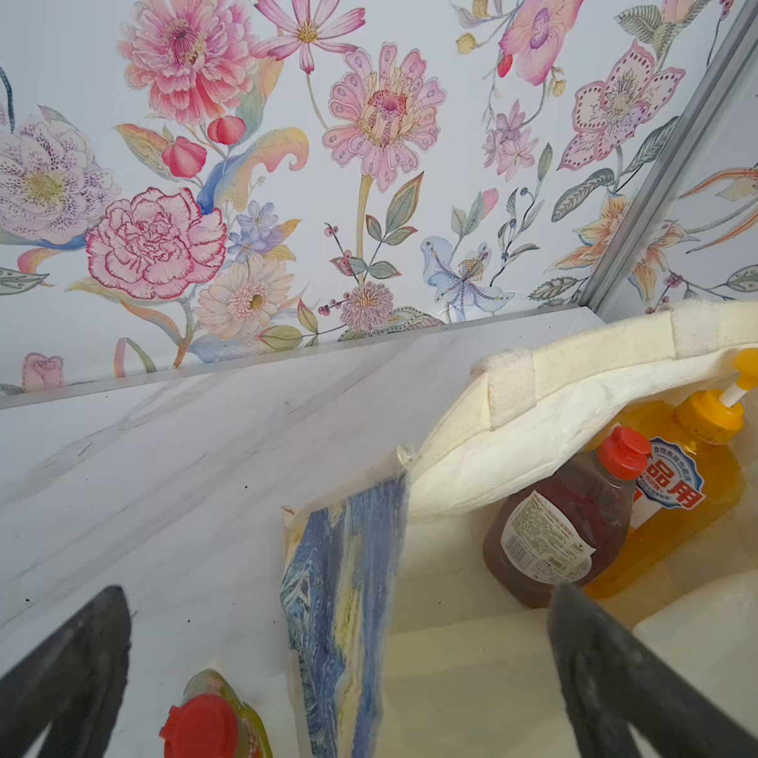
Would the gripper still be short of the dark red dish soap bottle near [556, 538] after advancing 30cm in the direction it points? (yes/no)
no
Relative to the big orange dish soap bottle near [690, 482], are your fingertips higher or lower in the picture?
lower
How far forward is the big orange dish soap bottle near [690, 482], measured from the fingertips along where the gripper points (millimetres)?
168mm
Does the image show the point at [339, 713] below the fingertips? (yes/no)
yes
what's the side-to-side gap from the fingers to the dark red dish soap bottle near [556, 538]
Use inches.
right 6.8in
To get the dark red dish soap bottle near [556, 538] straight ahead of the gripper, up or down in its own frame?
down
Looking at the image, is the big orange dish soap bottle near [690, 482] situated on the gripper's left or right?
right
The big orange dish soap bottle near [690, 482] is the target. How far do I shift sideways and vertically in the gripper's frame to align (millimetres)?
right 243mm / down 111mm
